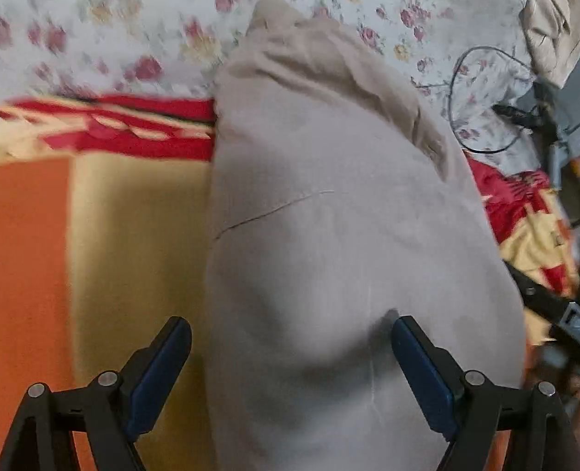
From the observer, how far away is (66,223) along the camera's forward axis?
129 millimetres

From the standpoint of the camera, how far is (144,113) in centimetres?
19.8

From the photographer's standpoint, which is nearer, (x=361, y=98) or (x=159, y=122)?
(x=361, y=98)

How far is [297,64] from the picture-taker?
0.594 ft

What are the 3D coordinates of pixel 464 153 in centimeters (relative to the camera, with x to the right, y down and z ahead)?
(27.1, -12.9, 36.8)

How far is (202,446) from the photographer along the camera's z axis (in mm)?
103

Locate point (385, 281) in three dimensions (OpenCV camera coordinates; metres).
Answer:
(0.041, 0.020, 0.117)

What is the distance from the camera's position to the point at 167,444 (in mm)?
96

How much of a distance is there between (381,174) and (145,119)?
185 millimetres

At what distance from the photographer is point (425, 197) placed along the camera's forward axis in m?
0.14

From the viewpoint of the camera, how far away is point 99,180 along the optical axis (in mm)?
154

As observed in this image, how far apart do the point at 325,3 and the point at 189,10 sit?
0.442ft

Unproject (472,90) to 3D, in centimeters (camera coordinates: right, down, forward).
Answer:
(30.4, -24.6, 35.8)

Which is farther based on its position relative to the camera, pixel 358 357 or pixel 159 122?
pixel 159 122

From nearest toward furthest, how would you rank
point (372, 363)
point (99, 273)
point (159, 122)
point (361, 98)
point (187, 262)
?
point (372, 363) < point (99, 273) < point (187, 262) < point (361, 98) < point (159, 122)

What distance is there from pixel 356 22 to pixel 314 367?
31.6 cm

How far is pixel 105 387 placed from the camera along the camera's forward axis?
6.0 cm

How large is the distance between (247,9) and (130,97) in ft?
0.41

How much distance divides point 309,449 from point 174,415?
6.5 centimetres

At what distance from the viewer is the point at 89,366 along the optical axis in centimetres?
9.9

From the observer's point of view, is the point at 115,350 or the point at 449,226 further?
the point at 449,226

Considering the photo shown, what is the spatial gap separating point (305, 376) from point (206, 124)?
0.684 feet

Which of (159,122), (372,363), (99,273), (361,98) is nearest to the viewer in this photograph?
(372,363)
